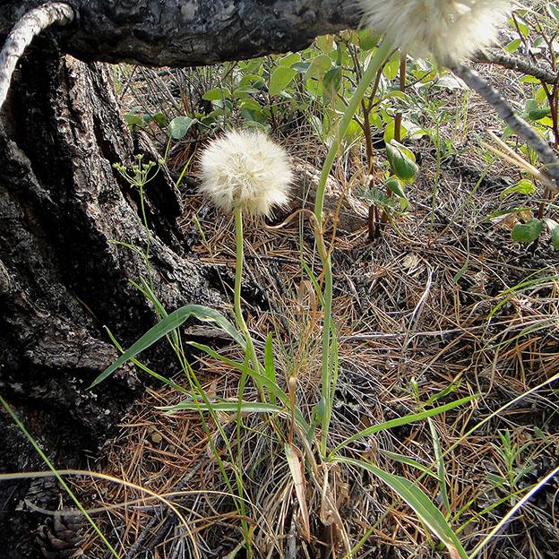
<question>Please estimate how far the green grass blade at <167, 328> lies from the small stick at <525, 134>.
A: 78.1 centimeters
B: 20.4 centimeters
C: 39.9 centimeters</question>
<answer>B</answer>
<question>Camera-to-small stick at <525, 134> range?
A: 96.3 centimeters
B: 21.9 centimeters
C: 45.9 centimeters
D: 202.0 centimeters</question>
<answer>B</answer>
<question>From the camera's point of view, which is nearer: the green grass blade at <167, 328> or pixel <211, 508>?
A: pixel <211, 508>
B: the green grass blade at <167, 328></question>
<answer>B</answer>
<question>Using depth, how far is pixel <86, 240> from pixel <211, 508>?
A: 34.9 centimeters
B: 19.6 centimeters</question>
<answer>B</answer>
<question>From pixel <530, 384>, how far is pixel <184, 435>?
A: 14.6 centimeters
B: 26.1 centimeters</question>
<answer>B</answer>
<question>Pixel <86, 240> — depth?
A: 73.9 centimeters
B: 39.2 centimeters</question>
<answer>B</answer>
<question>Is pixel <184, 435> less than 70 centimeters out from the lens?
A: Yes
B: No</question>
<answer>A</answer>
<question>Say the depth of pixel <530, 384>.
A: 43.9 centimeters
B: 95.2 centimeters
C: 206.3 centimeters
D: 447.3 centimeters</question>
<answer>A</answer>
